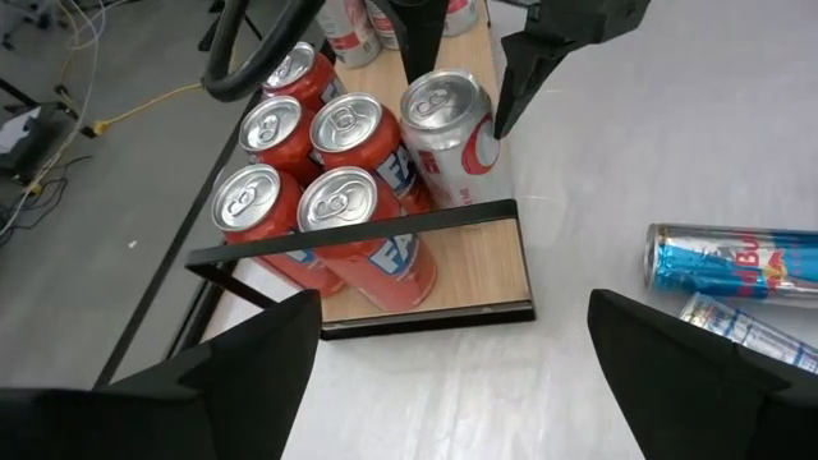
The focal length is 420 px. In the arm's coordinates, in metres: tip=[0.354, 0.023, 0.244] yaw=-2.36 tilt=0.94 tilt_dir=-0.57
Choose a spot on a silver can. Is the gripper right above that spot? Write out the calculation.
Silver can: pixel (341, 18)
Where the gripper would land: (522, 428)
Error right in the image ~ -0.130 m
Error up in the image ~ 0.408 m
Image right, in the arm's axes = (cos(yaw), sin(yaw)) = (cos(-2.36), sin(-2.36)) = (-0.710, -0.704)
Image up, in the arm's axes = (-sin(yaw), cos(yaw)) = (0.704, -0.710)
Move = error right * image right + error up * image up = -0.130 * (-0.710, -0.704) + 0.408 * (0.704, -0.710) = (0.380, -0.198) m
Target = tip + move = (0.354, 0.023) + (0.380, -0.198) = (0.734, -0.175) m
Distance to move = sqrt(0.380**2 + (-0.198)**2) = 0.428 m
Lined up (within 0.02 m)? 0.428 >= 0.02, so no
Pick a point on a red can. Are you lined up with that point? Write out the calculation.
Red can: pixel (257, 198)
Where the gripper would land: (522, 428)
Error right in the image ~ -0.143 m
Error up in the image ~ 0.127 m
Image right, in the arm's axes = (cos(yaw), sin(yaw)) = (cos(-2.36), sin(-2.36)) = (-0.710, -0.704)
Image up, in the arm's axes = (-sin(yaw), cos(yaw)) = (0.704, -0.710)
Move = error right * image right + error up * image up = -0.143 * (-0.710, -0.704) + 0.127 * (0.704, -0.710) = (0.191, 0.011) m
Target = tip + move = (0.354, 0.023) + (0.191, 0.011) = (0.545, 0.034) m
Distance to move = sqrt(0.191**2 + 0.011**2) = 0.191 m
Lined up (within 0.02 m)? 0.191 >= 0.02, so no
